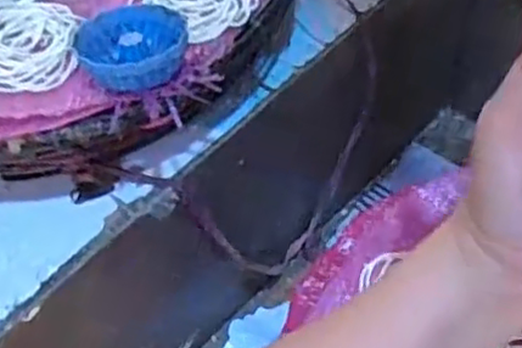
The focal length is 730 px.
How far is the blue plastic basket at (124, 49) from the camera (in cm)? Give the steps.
Endpoints: (74, 45), (187, 45)
Actual size ≈ 6.1 cm
Size in pixels = 187 − 74 = 113 px
Depth = focal length × actual size / size in pixels = 730 × 6.1 / 113 = 39.4 cm
